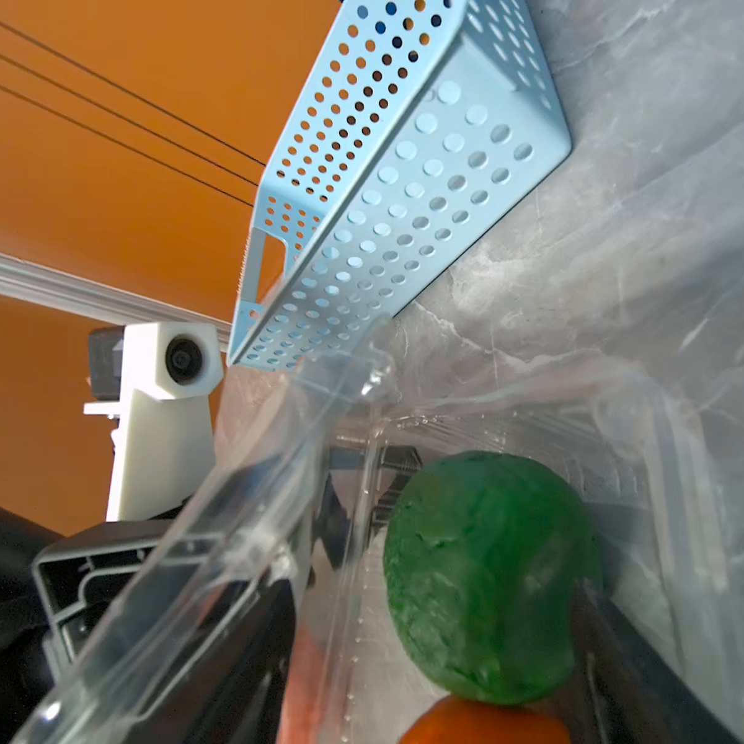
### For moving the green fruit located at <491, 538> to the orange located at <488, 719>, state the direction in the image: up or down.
Down.

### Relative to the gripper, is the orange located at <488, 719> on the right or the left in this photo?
Right.

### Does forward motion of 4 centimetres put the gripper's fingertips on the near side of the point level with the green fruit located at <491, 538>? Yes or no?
No.

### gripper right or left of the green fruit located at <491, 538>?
Left.

